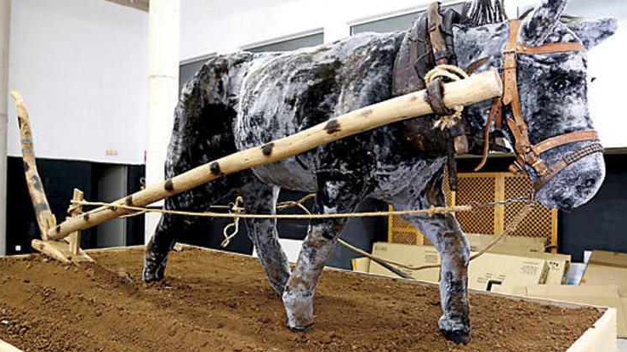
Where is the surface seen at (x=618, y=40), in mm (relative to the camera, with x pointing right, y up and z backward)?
(2285, 1015, -3969)

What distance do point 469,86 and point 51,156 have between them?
6.54 metres

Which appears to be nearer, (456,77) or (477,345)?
(456,77)

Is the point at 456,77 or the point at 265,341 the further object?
the point at 265,341

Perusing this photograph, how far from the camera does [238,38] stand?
640 centimetres

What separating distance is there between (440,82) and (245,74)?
112cm

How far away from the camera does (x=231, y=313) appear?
6.62 ft

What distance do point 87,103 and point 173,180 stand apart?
567cm

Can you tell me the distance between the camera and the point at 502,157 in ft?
16.8

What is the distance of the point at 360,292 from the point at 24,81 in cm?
576

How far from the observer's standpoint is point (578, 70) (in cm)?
135

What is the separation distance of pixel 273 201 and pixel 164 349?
107cm

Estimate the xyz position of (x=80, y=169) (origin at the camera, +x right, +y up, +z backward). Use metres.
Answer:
(-3.12, 0.08, -6.91)

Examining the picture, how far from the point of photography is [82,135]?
6.93 m

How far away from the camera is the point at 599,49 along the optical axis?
404cm

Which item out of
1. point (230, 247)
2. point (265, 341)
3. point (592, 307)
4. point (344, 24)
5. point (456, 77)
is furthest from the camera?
point (230, 247)

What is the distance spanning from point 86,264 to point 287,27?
12.8 ft

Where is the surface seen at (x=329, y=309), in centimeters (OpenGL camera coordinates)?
(7, -54, -211)

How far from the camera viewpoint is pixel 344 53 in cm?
178

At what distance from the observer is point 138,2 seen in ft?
23.5

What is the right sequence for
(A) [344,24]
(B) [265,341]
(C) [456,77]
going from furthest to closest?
1. (A) [344,24]
2. (B) [265,341]
3. (C) [456,77]

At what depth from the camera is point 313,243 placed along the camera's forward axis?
1685 mm

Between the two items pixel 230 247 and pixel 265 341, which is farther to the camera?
pixel 230 247
